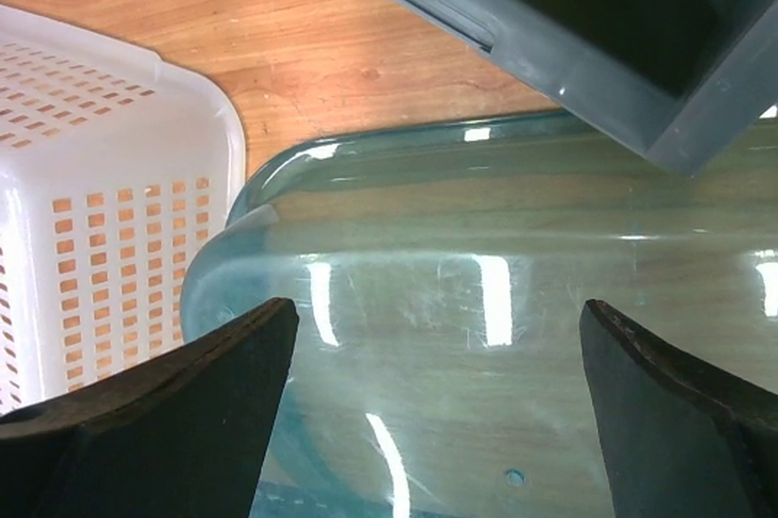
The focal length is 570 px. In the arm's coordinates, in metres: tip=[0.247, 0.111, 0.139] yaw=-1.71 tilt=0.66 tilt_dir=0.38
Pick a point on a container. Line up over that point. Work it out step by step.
Container: pixel (440, 256)
Where the gripper would land: (487, 260)
Offset right in the picture ≈ -0.016 m
Offset up in the picture ≈ -0.001 m
Picture right, in the arm's axes = (cos(yaw), sin(yaw)) = (cos(-1.71), sin(-1.71)) = (-0.139, -0.990)
Picture up, in the arm's axes = (-sin(yaw), cos(yaw)) = (0.990, -0.139)
Move = offset right × picture right + offset up × picture up = -0.016 × (-0.139, -0.990) + (-0.001) × (0.990, -0.139) = (0.001, 0.016) m
New position = tip + move = (0.247, 0.111) + (0.001, 0.016) = (0.248, 0.127) m
Distance to move = √(0.001² + 0.016²) = 0.016 m
Lined up to begin with (within 0.02 m)? 0.016 < 0.02, so yes
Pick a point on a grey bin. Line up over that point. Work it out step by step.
Grey bin: pixel (669, 25)
Where the gripper would land: (487, 260)
Offset right in the picture ≈ 0.049 m
Offset up in the picture ≈ 0.076 m
Picture right, in the arm's axes = (cos(yaw), sin(yaw)) = (cos(-1.71), sin(-1.71)) = (-0.139, -0.990)
Picture up, in the arm's axes = (-sin(yaw), cos(yaw)) = (0.990, -0.139)
Move = offset right × picture right + offset up × picture up = 0.049 × (-0.139, -0.990) + 0.076 × (0.990, -0.139) = (0.068, -0.059) m
New position = tip + move = (0.247, 0.111) + (0.068, -0.059) = (0.315, 0.052) m
Distance to move = √(0.068² + (-0.059)²) = 0.090 m
Lined up to begin with (within 0.02 m)? 0.090 ≥ 0.02, so no
